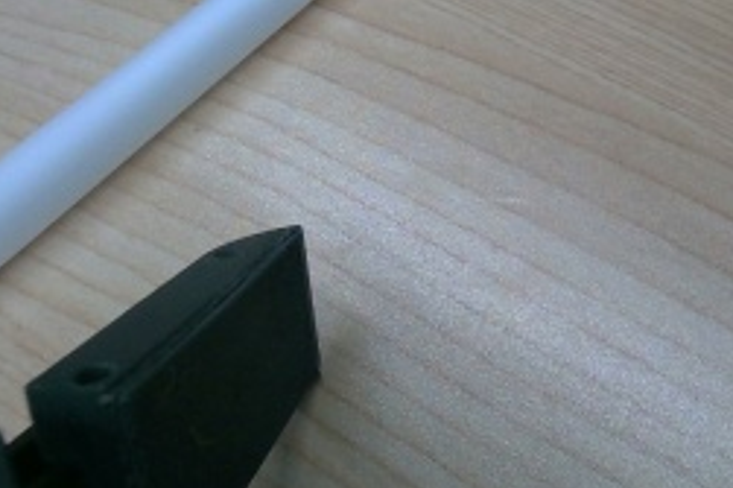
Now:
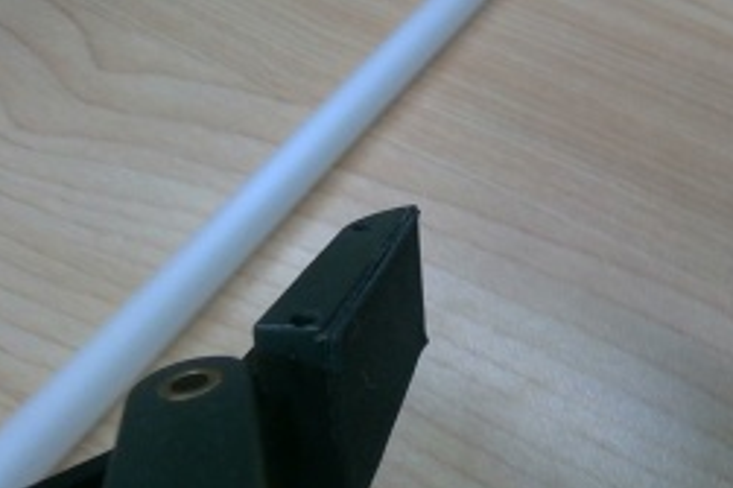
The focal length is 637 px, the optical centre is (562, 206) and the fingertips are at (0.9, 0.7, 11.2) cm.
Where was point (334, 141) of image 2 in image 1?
out of view
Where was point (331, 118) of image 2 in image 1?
out of view
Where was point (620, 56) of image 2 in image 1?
out of view
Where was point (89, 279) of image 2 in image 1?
[4, 115]
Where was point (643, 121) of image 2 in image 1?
out of view
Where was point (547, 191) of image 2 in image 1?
[575, 45]
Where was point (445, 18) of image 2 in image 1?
out of view
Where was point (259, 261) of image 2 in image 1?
[209, 106]
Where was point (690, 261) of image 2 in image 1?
out of view
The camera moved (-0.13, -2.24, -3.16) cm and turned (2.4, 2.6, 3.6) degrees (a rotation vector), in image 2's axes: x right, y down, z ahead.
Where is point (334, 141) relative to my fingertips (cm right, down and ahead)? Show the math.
Same point in image 1: out of view, so can't triangulate
Depth by eye ≈ 15.7 cm
Right of the camera = (x - centre x) * depth / focal length = (334 - 562) * 15.7 / 637 = -5.6 cm
Down from the camera = (y - centre y) * depth / focal length = (141 - 206) * 15.7 / 637 = -1.6 cm
From the fingertips = (right, down, depth) - fingertips = (-5.6, -1.6, 15.7) - (0.9, 0.7, 11.2) = (-6.5, -2.3, 4.5) cm
Between the fingers? no
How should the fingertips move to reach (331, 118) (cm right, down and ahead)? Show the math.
Same point in image 1: out of view, so can't triangulate
Depth by eye ≈ 15.6 cm
Right of the camera = (x - centre x) * depth / focal length = (331 - 562) * 15.6 / 637 = -5.7 cm
Down from the camera = (y - centre y) * depth / focal length = (118 - 206) * 15.6 / 637 = -2.2 cm
From the fingertips = (right, down, depth) - fingertips = (-5.7, -2.2, 15.6) - (0.9, 0.7, 11.2) = (-6.6, -2.9, 4.4) cm
Between the fingers? no
